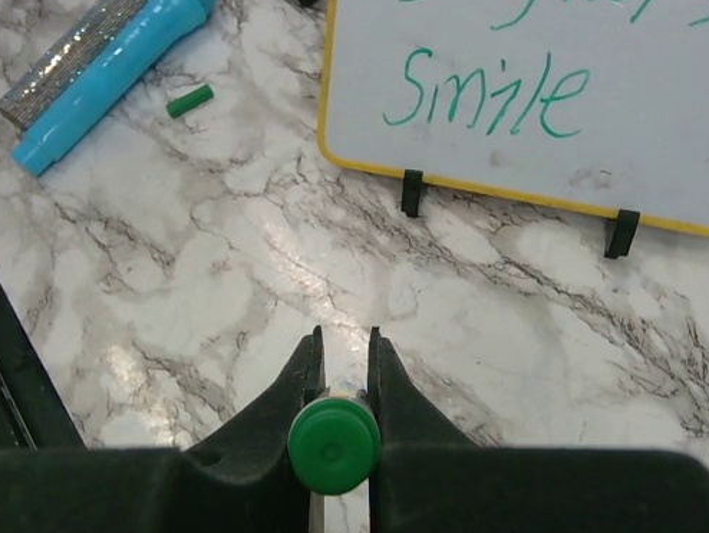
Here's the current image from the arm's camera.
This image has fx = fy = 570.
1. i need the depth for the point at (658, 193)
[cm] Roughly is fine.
Close to 36 centimetres.
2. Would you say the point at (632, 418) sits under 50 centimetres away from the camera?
Yes.
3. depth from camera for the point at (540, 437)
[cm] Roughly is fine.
The point at (540, 437) sits about 34 centimetres away.
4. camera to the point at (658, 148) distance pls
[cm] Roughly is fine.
That's 35 centimetres.
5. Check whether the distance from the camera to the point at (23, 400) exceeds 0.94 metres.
No.
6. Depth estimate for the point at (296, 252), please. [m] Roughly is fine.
Its depth is about 0.42 metres.
